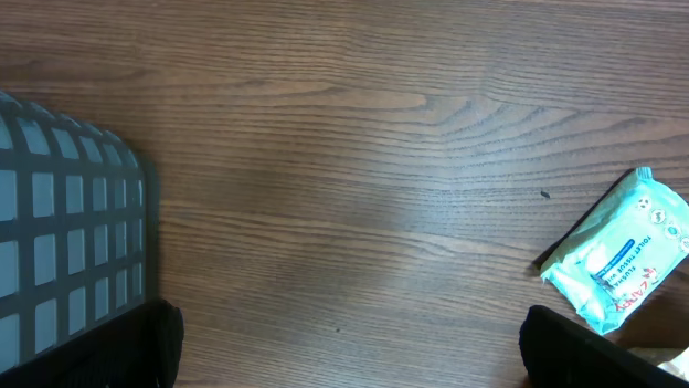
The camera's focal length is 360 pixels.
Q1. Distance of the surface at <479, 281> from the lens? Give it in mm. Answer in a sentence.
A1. Seen from the camera, the surface at <479, 281> lies at a depth of 317 mm.

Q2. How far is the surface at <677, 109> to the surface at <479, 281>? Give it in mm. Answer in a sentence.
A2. The estimated distance from the surface at <479, 281> to the surface at <677, 109> is 223 mm.

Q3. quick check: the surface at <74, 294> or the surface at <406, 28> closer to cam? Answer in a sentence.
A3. Measured from the camera, the closer of the surface at <74, 294> and the surface at <406, 28> is the surface at <74, 294>.

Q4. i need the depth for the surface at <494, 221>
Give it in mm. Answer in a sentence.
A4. The depth of the surface at <494, 221> is 315 mm.

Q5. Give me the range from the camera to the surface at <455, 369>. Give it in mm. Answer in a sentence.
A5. The surface at <455, 369> is at a depth of 320 mm.

